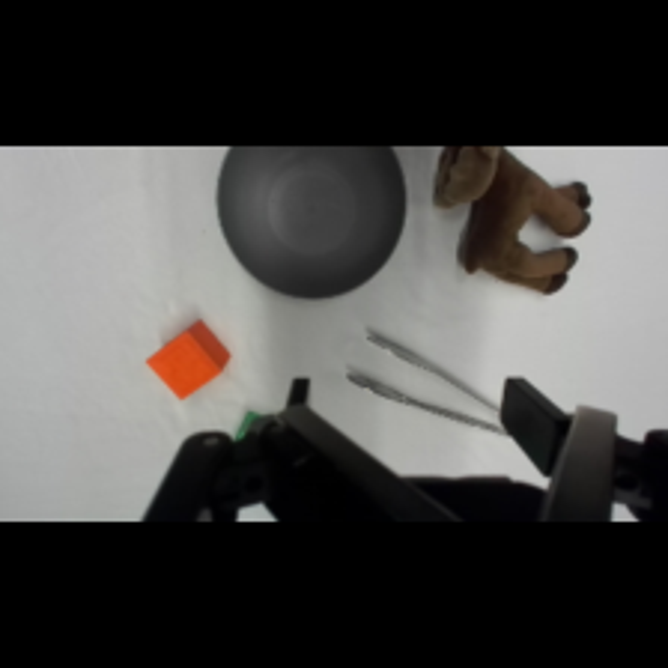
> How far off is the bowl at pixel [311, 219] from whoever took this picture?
Around 39.3 cm.
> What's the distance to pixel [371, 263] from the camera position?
Depth: 36.6 cm.
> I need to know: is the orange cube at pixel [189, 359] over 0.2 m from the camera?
yep
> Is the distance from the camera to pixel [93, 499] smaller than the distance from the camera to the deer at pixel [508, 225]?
nope
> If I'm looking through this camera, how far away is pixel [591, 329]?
Roughly 45.5 cm.
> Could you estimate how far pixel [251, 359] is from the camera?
About 43.1 cm.
